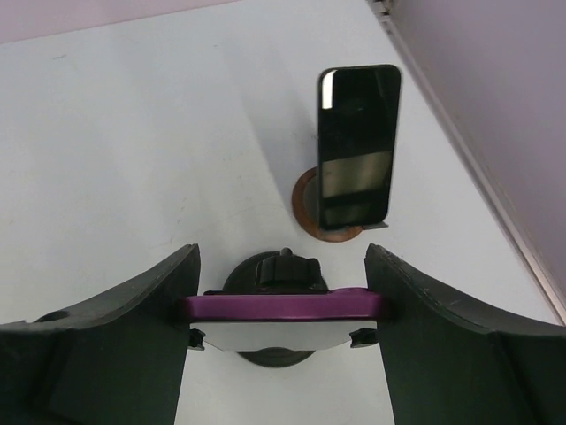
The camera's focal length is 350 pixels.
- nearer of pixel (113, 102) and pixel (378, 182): pixel (378, 182)
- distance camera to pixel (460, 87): 0.489 m
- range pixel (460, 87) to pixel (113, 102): 0.464 m
